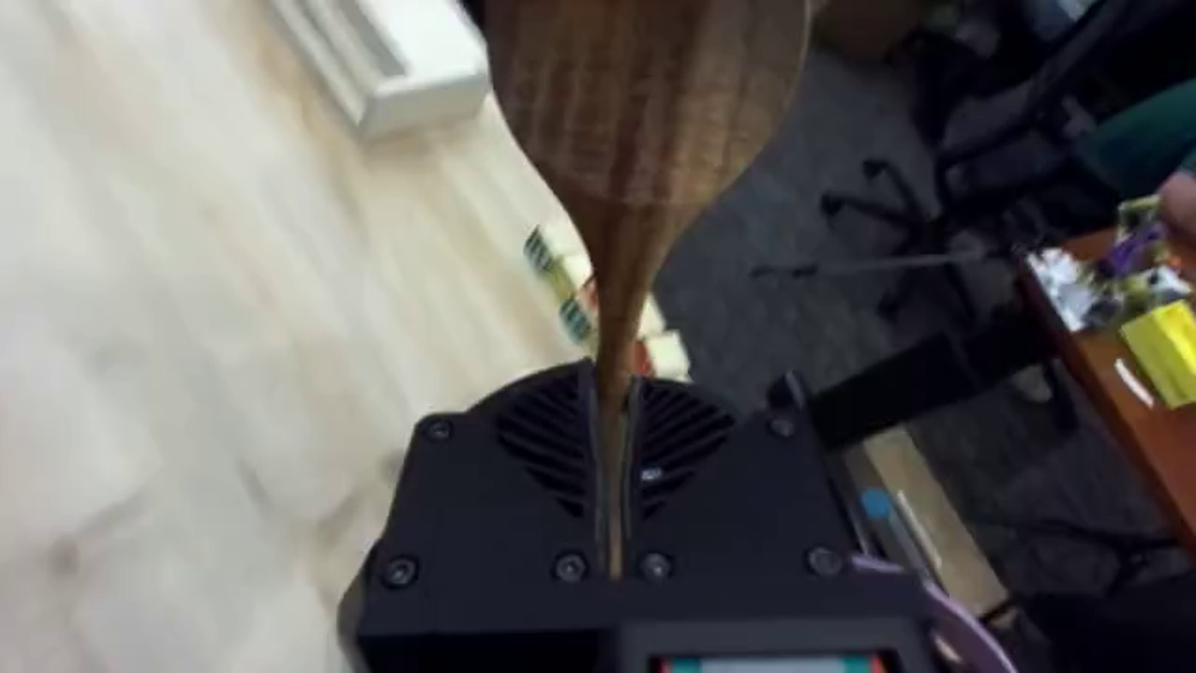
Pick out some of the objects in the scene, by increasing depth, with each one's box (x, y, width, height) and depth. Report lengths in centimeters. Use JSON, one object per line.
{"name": "small white block", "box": [643, 331, 47, 48], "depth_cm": 49.5}
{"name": "small white block", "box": [637, 297, 28, 39], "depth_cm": 50.0}
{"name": "white box", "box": [273, 0, 218, 140], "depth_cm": 50.2}
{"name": "small white block", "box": [561, 252, 31, 42], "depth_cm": 52.7}
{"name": "small white block", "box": [538, 217, 49, 39], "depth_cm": 53.4}
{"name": "brown wooden desk", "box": [1022, 230, 174, 323], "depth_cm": 118.8}
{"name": "cardboard box", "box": [845, 428, 164, 187], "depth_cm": 176.3}
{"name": "black office chair", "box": [820, 0, 331, 325], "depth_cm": 193.0}

